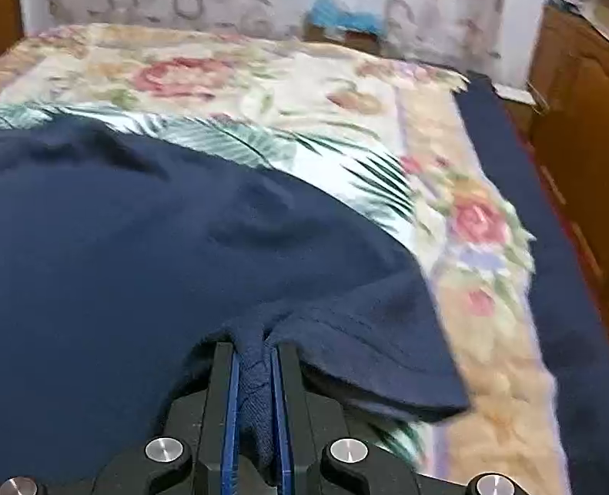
The depth of the spot at (105, 432) is fifteen centimetres.
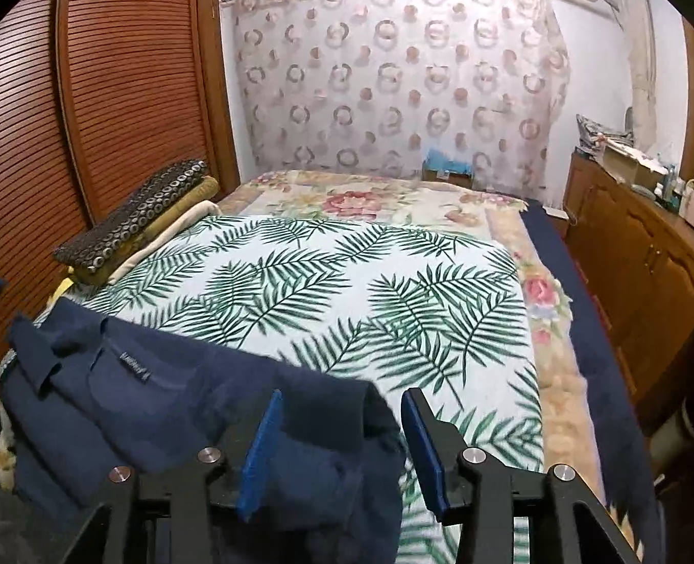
The depth of the spot at (345, 386) is nineteen centimetres.
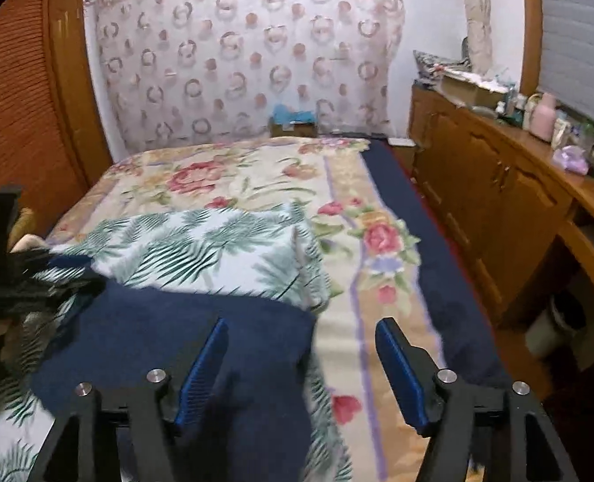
The depth of the spot at (105, 203) is ninety-three centimetres.
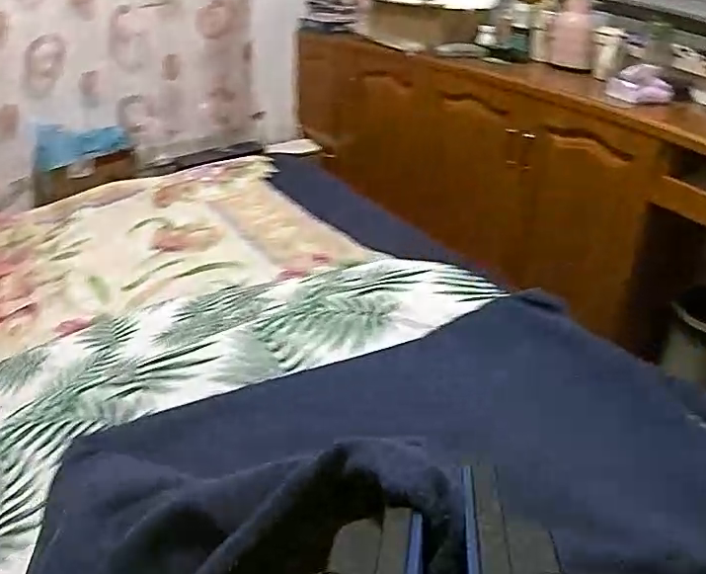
The depth of the spot at (457, 91) is one hundred sixty-three centimetres.
